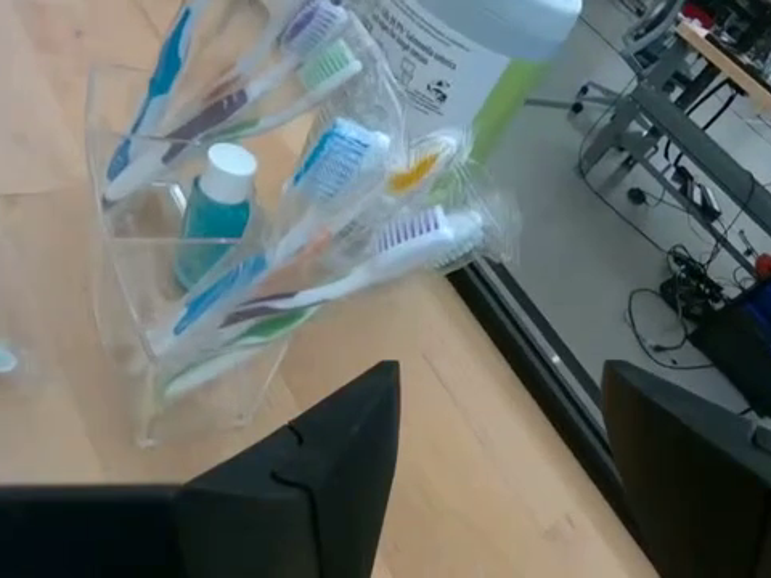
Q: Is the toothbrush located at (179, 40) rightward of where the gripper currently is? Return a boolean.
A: false
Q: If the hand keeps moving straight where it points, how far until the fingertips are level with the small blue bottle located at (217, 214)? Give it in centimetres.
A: 15.4cm
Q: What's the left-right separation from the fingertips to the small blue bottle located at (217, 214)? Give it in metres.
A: left 0.125m
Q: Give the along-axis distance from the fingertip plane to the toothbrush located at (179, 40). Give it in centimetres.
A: 16.0cm
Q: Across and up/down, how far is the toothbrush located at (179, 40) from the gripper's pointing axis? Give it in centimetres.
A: left 13.3cm, up 8.1cm
